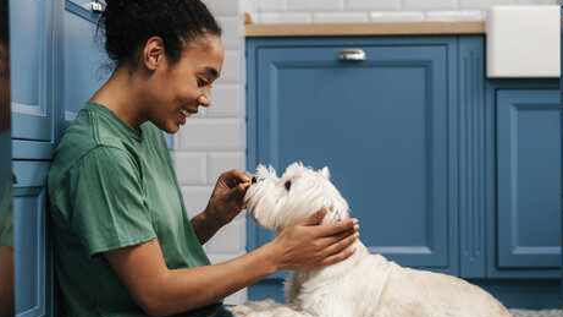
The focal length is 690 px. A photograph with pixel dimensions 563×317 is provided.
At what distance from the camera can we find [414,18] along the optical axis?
3222 millimetres

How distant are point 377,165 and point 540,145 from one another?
0.64 meters

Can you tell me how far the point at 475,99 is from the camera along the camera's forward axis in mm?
2700

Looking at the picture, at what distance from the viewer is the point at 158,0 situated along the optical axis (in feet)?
4.53

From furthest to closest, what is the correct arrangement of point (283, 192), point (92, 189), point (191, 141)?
point (191, 141), point (283, 192), point (92, 189)

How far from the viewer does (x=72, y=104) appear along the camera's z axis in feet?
5.24

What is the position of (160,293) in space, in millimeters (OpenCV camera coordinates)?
(-225, 250, 1285)

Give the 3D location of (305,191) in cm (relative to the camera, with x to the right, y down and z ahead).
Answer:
(5, 7, 146)

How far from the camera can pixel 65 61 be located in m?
1.55

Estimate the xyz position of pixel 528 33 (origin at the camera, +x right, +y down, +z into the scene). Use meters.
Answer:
(0.95, -0.48, 2.63)

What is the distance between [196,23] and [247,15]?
1350 millimetres

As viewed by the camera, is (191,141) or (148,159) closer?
(148,159)

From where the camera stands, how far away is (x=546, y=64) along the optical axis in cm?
265

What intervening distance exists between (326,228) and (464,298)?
1.20 feet

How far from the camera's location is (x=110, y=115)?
1.40 m

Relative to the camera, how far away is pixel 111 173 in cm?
126

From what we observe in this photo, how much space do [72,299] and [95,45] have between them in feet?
2.18

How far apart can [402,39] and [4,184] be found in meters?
2.19

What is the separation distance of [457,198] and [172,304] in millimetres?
1664

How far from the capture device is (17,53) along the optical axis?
131 cm

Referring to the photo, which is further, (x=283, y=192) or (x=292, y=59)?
(x=292, y=59)

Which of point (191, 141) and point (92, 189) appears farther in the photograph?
point (191, 141)

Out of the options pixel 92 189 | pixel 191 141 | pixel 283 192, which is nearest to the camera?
pixel 92 189
